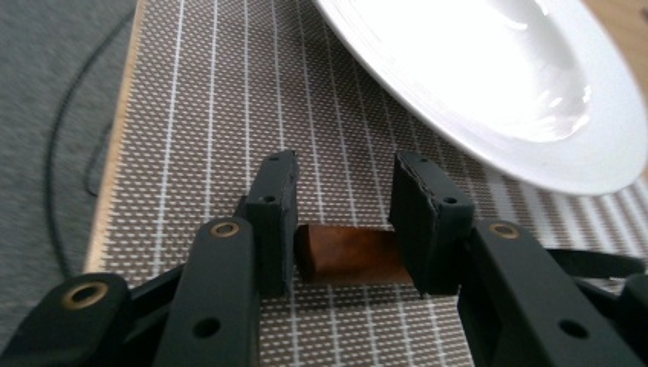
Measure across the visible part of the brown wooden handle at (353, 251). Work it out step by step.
Real size ≈ 1.5 cm
Edges: (353, 227), (353, 283)
Size in the image = 283 - 227 = 56 px
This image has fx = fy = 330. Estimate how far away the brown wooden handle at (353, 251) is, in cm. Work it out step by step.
Depth = focal length × real size / size in the image = 330 × 1.5 / 56 = 8.8 cm
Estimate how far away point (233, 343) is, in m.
0.047
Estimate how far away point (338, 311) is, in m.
0.104
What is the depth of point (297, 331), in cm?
9.7
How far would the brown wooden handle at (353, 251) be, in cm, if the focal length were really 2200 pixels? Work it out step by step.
Depth = focal length × real size / size in the image = 2200 × 1.5 / 56 = 58.9 cm
